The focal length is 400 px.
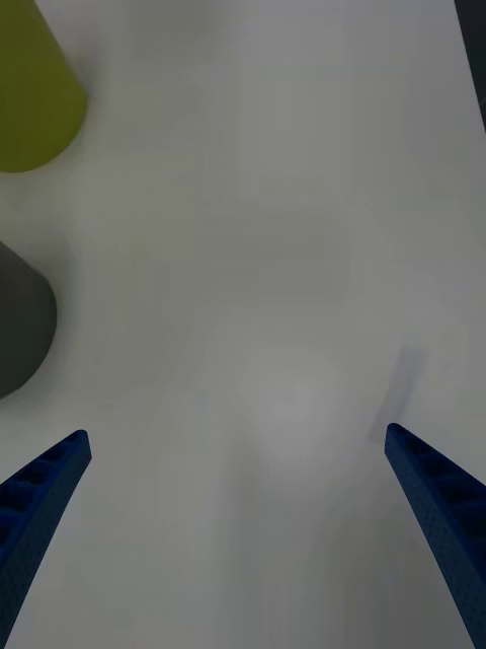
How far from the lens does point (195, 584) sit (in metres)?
0.310

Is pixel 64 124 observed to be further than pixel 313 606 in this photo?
Yes

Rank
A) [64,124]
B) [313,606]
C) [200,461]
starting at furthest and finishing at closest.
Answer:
[64,124]
[200,461]
[313,606]

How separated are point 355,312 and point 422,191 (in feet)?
0.456

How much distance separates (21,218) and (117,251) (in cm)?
14.4

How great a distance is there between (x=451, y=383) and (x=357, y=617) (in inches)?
7.32

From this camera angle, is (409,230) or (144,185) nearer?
(409,230)

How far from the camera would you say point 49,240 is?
45.3 centimetres

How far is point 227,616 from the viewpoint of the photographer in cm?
29.7

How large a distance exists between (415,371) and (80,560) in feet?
1.066

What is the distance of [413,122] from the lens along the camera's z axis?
1.318 feet

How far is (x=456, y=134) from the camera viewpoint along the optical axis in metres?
0.390

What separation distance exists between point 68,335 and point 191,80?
13.17 inches

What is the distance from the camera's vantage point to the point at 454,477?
0.116 meters

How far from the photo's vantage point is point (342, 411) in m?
0.332

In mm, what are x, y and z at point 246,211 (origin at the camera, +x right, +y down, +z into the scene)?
(5, -119, 410)

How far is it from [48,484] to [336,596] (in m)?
0.255

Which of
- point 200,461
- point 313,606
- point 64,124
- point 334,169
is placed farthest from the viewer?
point 64,124

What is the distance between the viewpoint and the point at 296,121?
1.409ft

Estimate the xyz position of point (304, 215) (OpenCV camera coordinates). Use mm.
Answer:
(62, -110, 395)

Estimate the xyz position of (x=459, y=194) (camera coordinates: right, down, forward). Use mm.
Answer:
(204, -124, 369)

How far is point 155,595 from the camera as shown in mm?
313

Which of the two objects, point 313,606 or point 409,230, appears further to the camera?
point 409,230
